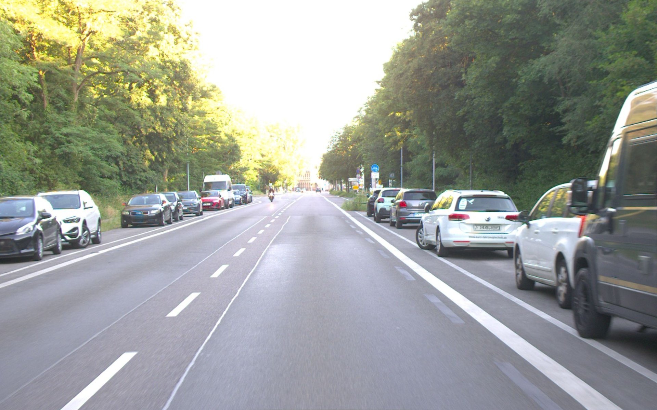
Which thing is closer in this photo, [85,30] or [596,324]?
[596,324]

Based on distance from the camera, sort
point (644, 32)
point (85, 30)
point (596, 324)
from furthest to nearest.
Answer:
point (85, 30) → point (644, 32) → point (596, 324)

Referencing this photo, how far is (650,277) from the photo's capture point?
971 cm

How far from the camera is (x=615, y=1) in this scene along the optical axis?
4233 cm

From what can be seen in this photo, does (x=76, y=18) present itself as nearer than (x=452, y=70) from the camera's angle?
No

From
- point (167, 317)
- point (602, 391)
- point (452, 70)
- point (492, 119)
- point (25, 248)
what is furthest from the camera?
point (452, 70)

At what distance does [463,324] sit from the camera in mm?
13024

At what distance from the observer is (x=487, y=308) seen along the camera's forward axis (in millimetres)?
14929

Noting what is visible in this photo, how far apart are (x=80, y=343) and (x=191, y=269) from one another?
10296 millimetres

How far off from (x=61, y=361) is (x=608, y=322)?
17.1 ft

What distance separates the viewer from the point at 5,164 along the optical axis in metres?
44.3

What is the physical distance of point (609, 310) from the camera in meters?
11.2

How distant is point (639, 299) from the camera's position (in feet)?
33.2

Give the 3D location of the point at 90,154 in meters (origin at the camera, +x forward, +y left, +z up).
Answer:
(70.77, 14.26, 2.77)

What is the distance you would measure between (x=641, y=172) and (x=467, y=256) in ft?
47.3

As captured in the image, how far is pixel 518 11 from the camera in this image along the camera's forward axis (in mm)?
43169

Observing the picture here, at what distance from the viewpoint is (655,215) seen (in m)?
9.69

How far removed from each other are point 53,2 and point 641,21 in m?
47.6

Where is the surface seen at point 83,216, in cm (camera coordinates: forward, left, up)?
(3158, 654, -42)

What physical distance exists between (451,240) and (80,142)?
45.8 metres

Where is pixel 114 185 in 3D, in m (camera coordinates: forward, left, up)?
(77.90, 14.10, 1.04)

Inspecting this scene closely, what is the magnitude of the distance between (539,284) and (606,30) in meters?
20.8

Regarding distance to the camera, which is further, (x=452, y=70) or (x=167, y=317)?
(x=452, y=70)
